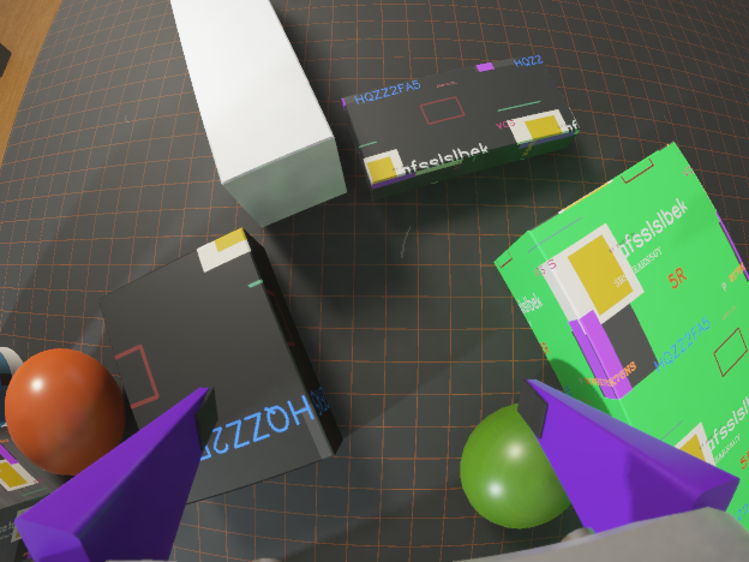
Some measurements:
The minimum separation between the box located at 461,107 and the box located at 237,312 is 6 cm.
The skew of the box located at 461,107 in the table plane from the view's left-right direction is 17 degrees.
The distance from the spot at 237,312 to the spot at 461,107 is 15 cm.
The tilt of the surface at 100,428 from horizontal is 74 degrees.
